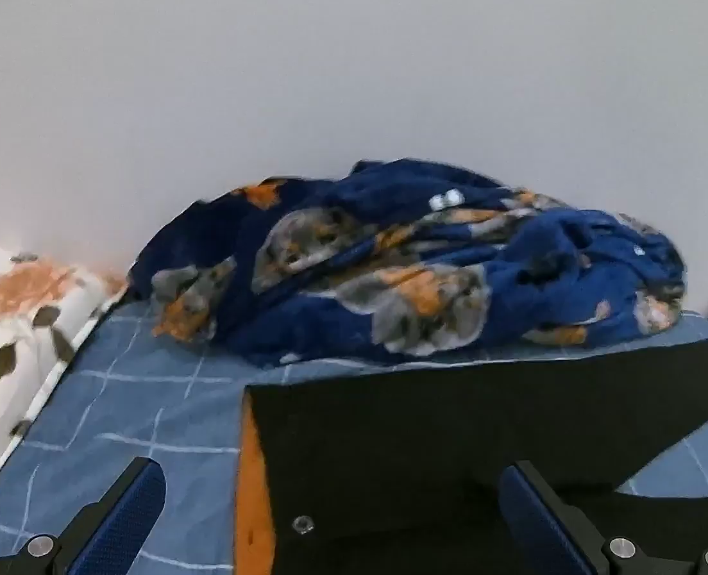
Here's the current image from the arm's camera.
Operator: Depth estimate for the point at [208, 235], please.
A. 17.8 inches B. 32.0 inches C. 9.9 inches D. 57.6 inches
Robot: A. 17.8 inches
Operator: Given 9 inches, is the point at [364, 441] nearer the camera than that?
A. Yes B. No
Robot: B. No
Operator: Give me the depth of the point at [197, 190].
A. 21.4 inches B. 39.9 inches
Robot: A. 21.4 inches
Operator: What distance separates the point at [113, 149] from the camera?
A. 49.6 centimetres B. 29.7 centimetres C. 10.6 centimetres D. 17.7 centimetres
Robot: A. 49.6 centimetres
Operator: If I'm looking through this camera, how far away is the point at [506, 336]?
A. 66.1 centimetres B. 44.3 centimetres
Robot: B. 44.3 centimetres
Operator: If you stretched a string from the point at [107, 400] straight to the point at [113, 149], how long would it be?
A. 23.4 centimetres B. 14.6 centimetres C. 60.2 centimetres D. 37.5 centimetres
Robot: D. 37.5 centimetres
